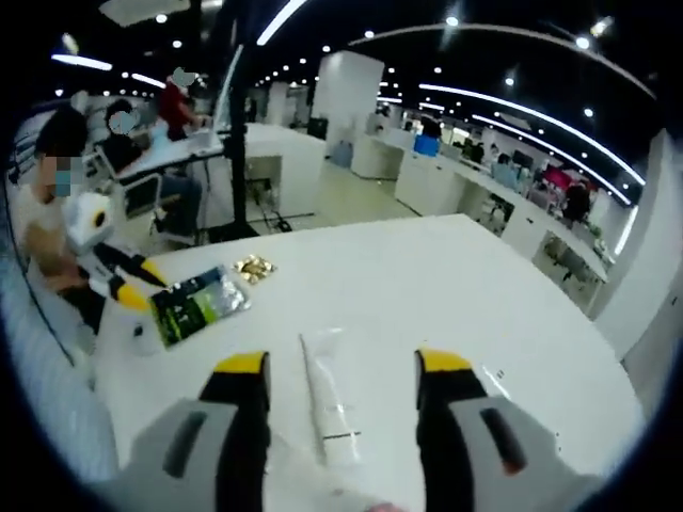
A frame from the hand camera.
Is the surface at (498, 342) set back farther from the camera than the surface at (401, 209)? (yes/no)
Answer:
no
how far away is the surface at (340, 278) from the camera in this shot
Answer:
0.40 m
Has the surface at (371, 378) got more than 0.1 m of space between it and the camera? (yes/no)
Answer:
yes
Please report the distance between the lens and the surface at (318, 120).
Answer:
3.82 m
